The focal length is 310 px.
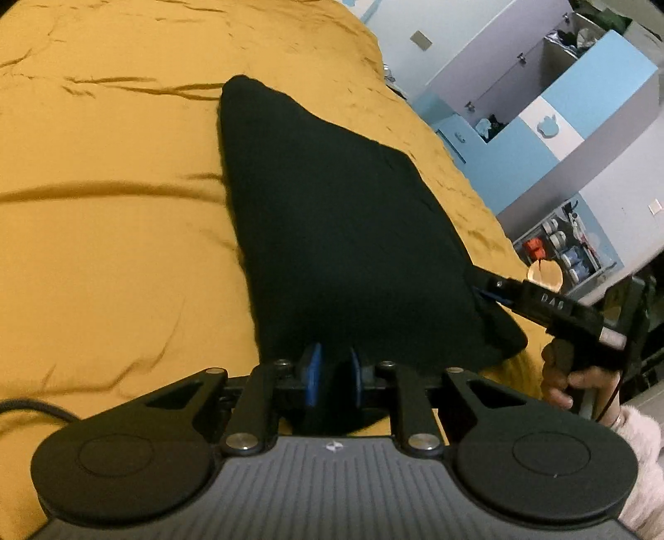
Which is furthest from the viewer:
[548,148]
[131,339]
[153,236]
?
[548,148]

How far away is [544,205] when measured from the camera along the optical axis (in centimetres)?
156.2

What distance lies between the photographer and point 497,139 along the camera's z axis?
5.048 feet

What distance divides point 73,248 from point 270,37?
0.860m

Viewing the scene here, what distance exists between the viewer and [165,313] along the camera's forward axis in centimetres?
15.9

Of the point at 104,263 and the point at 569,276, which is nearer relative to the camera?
the point at 104,263

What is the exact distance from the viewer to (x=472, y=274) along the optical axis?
342 mm

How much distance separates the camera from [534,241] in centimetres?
161.2

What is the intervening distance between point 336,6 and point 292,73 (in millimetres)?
1299

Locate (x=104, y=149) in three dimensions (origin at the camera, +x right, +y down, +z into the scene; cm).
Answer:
(-18.1, -9.6, 18.3)

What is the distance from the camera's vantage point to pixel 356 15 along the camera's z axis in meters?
1.479

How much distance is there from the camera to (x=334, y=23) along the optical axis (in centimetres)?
123.7

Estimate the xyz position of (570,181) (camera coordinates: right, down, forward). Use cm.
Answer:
(143.4, -54.5, 141.6)

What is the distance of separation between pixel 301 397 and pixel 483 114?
7.812ft

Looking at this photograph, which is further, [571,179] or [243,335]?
[571,179]

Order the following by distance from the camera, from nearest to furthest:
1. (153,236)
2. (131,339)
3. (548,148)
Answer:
(131,339), (153,236), (548,148)

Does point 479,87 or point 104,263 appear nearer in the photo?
point 104,263

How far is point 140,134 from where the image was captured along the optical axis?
0.702ft

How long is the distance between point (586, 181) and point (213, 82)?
2.158m

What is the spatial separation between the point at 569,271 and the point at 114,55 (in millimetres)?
2044

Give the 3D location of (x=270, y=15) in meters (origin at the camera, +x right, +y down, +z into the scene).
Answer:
(-0.263, -1.065, 0.951)

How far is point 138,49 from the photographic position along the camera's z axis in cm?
29.2

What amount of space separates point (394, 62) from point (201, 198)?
2.266 meters
